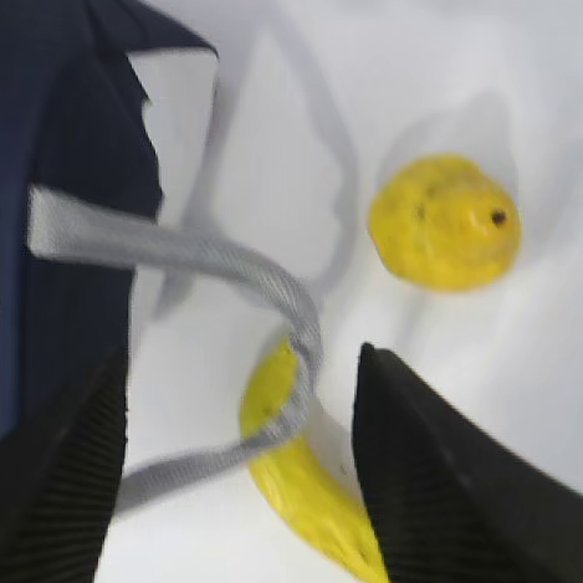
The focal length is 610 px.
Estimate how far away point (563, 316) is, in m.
0.328
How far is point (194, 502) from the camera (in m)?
0.360
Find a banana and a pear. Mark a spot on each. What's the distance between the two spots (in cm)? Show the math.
Banana: at (302, 485), depth ≈ 31.0 cm
Pear: at (444, 225), depth ≈ 27.3 cm
Offset across the image ≈ 14.2 cm
Depth offset = 31.0 - 27.3 = 3.7 cm
Distance = sqrt(offset across the image^2 + depth offset^2) = sqrt(14.2^2 + 3.7^2) = 14.7 cm
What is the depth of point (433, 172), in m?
0.295
